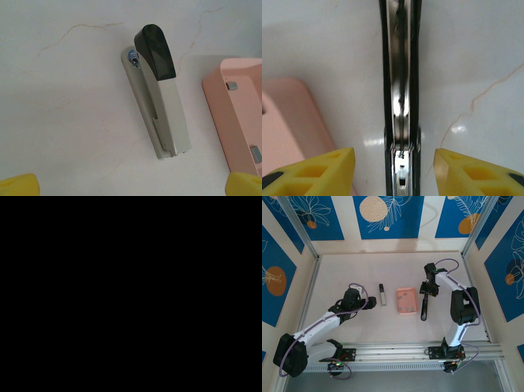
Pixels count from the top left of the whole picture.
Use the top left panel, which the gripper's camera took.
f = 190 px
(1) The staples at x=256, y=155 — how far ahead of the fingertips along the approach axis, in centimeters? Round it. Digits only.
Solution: 15
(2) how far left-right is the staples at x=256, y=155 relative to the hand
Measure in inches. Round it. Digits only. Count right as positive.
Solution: 7
